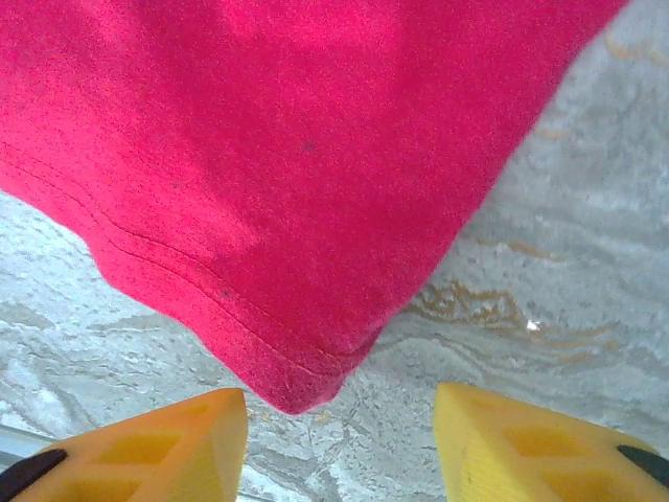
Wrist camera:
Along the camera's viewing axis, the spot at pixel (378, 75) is 9.4 cm out.
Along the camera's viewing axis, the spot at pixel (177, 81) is 10.4 cm out.
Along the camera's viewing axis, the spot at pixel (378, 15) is 9.2 cm out.
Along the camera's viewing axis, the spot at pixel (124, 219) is 11.8 cm out.
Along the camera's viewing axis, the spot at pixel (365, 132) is 9.8 cm out.
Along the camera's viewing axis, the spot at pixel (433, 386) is 11.5 cm out.
